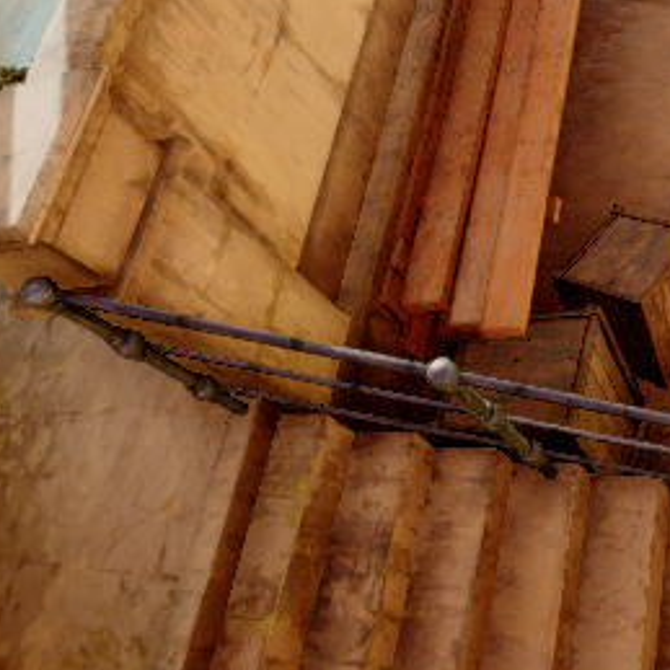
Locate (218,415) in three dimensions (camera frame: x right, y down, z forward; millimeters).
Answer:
(-444, 342, 3548)

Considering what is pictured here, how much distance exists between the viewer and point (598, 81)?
568 centimetres

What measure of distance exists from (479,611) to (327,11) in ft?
9.05

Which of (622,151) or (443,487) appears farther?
(622,151)

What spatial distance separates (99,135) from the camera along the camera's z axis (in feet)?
9.34

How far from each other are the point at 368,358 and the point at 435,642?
119 centimetres

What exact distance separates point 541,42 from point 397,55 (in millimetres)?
751

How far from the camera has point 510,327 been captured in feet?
11.6

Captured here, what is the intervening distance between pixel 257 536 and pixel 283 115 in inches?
69.5

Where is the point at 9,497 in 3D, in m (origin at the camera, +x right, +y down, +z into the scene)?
(-1.43, 0.76, 4.09)

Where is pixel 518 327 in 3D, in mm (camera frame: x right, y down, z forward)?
(811, -30, 3518)

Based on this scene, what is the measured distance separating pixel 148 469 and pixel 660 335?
8.21 feet

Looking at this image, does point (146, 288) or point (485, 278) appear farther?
point (485, 278)

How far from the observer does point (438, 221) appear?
410 centimetres

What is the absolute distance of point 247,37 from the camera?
3568 millimetres

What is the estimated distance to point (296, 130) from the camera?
377cm

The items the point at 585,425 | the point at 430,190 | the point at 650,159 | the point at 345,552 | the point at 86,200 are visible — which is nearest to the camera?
the point at 86,200

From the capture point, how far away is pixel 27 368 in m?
4.51

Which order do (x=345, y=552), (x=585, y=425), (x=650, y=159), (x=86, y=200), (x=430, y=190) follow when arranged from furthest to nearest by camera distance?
(x=650, y=159)
(x=430, y=190)
(x=585, y=425)
(x=345, y=552)
(x=86, y=200)

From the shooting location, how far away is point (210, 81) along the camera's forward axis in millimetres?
3391

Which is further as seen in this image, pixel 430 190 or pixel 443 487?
pixel 430 190

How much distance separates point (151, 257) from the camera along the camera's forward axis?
2.89 metres

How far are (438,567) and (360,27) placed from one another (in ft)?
8.60
